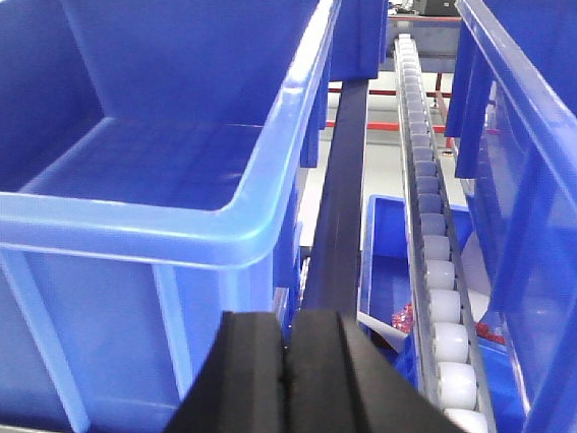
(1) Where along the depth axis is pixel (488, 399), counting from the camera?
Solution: Its depth is about 334 mm.
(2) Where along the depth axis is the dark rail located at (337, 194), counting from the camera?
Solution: Its depth is about 479 mm.
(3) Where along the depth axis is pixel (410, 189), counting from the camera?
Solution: Its depth is about 538 mm.
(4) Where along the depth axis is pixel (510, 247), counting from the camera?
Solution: Its depth is about 334 mm.
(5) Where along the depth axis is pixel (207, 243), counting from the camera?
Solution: Its depth is about 180 mm.
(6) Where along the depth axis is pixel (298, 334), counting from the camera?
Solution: Its depth is about 101 mm.
